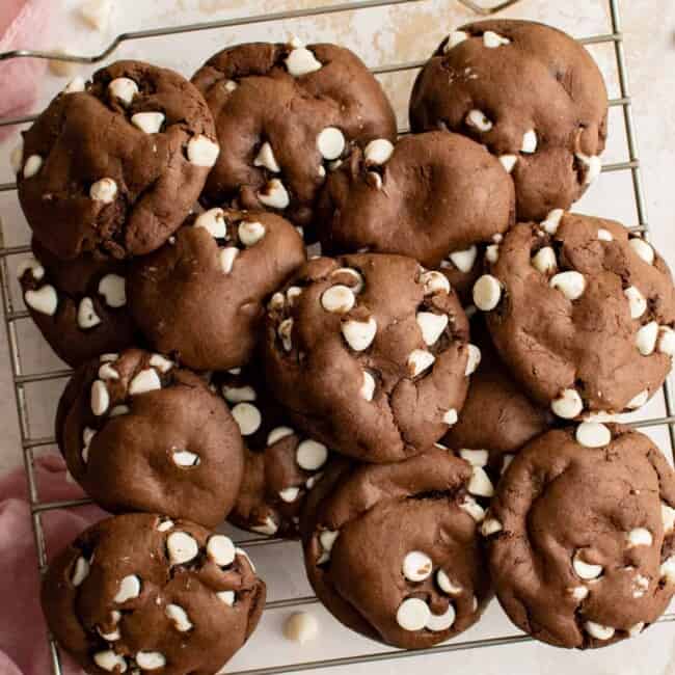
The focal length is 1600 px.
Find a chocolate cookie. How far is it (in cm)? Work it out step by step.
Location: (152, 596)
Opposite edges: (42, 594), (264, 600)
Apparent size = √((264 − 42)² + (600 − 594)²) = 222 px
Physical size ≈ 7.0 cm
Distance = focal length × physical size ÷ apparent size = 1600 × 7.0 ÷ 222 = 50.5 cm
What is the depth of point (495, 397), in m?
0.525
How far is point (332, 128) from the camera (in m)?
0.532
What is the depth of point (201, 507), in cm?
51.6
